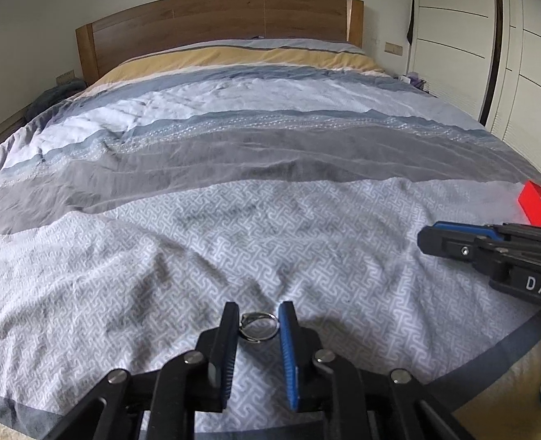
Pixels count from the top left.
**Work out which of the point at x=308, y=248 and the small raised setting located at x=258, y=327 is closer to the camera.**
The small raised setting located at x=258, y=327

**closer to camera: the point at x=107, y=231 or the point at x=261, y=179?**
The point at x=107, y=231

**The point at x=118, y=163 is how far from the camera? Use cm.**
26.9cm

